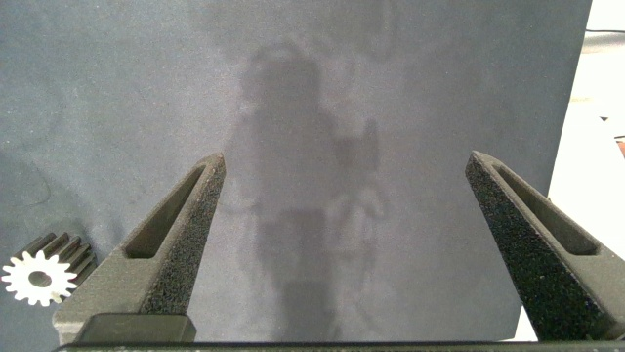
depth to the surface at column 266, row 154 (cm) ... 26.9
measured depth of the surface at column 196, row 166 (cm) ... 11.1
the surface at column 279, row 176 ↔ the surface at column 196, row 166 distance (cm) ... 16.6
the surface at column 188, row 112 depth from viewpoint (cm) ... 25.0
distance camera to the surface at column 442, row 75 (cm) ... 26.9
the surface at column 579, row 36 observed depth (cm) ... 27.5
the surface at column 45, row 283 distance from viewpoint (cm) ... 25.0
